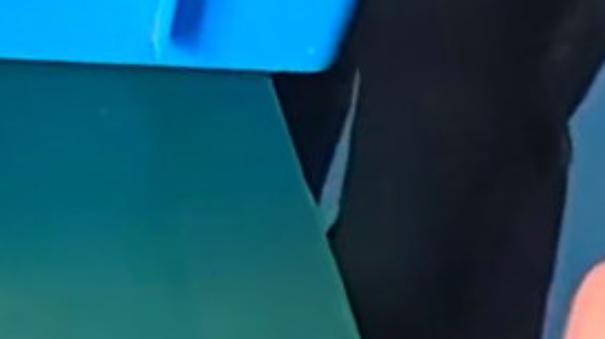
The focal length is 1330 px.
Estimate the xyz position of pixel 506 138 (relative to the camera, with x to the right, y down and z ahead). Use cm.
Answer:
(10.9, -1.7, 73.6)

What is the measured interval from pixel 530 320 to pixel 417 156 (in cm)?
24.1

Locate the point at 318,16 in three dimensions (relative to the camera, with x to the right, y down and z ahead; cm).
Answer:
(0.5, -4.7, 41.2)

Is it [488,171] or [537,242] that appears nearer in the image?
[488,171]

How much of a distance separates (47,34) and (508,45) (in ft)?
1.073

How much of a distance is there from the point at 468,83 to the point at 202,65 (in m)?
0.287

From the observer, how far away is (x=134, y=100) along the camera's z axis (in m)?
0.410

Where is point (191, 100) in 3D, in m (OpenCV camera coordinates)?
(-0.035, -0.022, 0.418)

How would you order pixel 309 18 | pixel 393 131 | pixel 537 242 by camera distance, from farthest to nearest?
pixel 537 242, pixel 393 131, pixel 309 18

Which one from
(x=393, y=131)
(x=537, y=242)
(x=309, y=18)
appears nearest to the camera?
(x=309, y=18)

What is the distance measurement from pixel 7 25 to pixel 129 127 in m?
0.048

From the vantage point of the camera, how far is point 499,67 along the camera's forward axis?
68.3 cm

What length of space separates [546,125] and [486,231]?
0.088m

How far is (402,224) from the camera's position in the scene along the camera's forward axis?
761 millimetres

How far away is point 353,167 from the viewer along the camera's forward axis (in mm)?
706

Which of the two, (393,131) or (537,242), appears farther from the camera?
(537,242)

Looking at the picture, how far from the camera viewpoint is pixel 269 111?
427 millimetres

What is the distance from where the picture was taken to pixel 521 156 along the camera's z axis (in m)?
0.756

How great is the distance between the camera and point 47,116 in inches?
15.68

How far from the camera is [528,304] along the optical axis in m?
0.893

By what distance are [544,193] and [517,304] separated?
0.112 meters

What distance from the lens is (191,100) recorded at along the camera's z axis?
41.8 cm

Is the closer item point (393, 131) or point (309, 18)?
point (309, 18)
